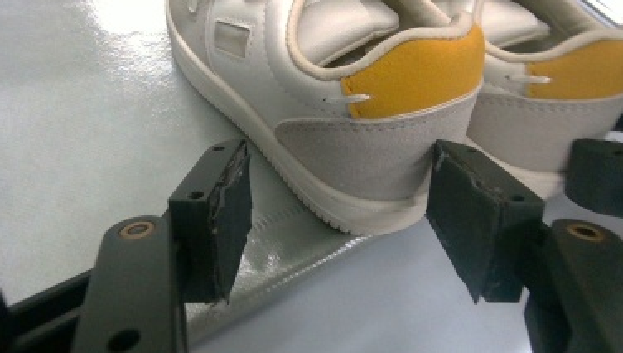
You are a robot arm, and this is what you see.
Q: Which is closer: the spot at pixel (133, 257), the spot at pixel (252, 231)?
A: spot at pixel (133, 257)
Q: Which is closer: the spot at pixel (43, 176), the spot at pixel (400, 159)?
A: spot at pixel (400, 159)
Q: Which is closer: the spot at pixel (423, 55), the spot at pixel (309, 337)?
A: spot at pixel (423, 55)
Q: What is the depth value of the spot at pixel (7, 166), in cm? No need to be exact. Number only.
A: 13
